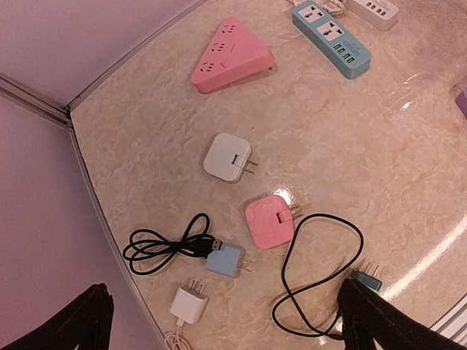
range to the pink charger @ (270,218) from gripper tips (millimetres) ... 265
range to the white charger @ (227,157) from gripper tips (millimetres) ... 302
range to the pink power strip @ (236,54) from gripper tips (millimetres) ... 378
